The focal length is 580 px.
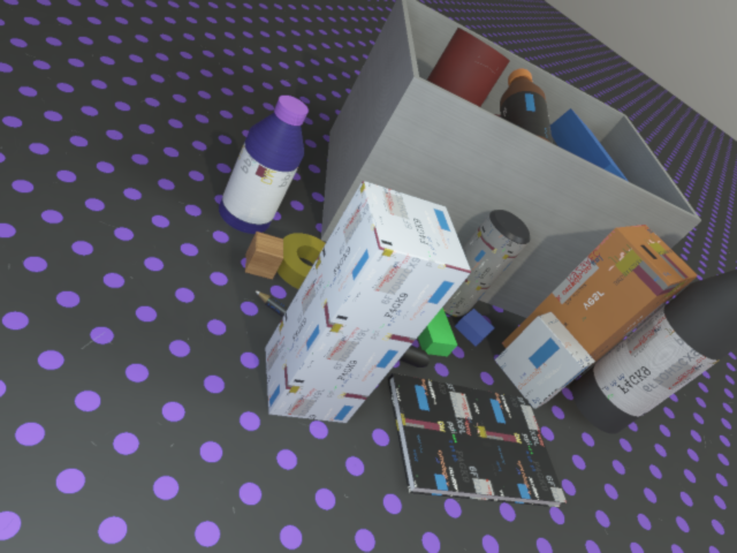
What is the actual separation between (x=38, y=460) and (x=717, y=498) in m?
0.724

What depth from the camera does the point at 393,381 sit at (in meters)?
0.573

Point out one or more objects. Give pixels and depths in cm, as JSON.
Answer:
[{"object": "block", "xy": [264, 255], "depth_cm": 57.6}, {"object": "bottle", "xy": [265, 168], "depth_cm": 57.8}, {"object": "box", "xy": [363, 303], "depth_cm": 40.5}]

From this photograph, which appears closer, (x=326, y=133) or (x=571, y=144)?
(x=571, y=144)

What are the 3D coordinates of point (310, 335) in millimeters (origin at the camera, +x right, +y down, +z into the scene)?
(-44, 45, 442)

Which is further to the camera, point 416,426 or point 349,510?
point 416,426

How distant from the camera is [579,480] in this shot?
0.609m

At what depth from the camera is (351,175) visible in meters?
0.652

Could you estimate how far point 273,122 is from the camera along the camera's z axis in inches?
22.26

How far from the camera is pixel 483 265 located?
64.6cm

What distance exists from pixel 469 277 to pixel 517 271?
0.094 metres

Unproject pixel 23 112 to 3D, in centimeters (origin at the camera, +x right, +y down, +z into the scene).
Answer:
(-35.4, -16.8, 60.0)

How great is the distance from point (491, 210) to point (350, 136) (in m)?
0.202

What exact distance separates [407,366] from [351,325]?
20.1 centimetres

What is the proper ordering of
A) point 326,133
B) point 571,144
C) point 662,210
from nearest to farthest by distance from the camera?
1. point 662,210
2. point 571,144
3. point 326,133

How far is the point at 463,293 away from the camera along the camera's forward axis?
0.672 metres

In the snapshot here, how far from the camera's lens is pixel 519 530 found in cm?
52.8

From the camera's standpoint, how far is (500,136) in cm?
59.7
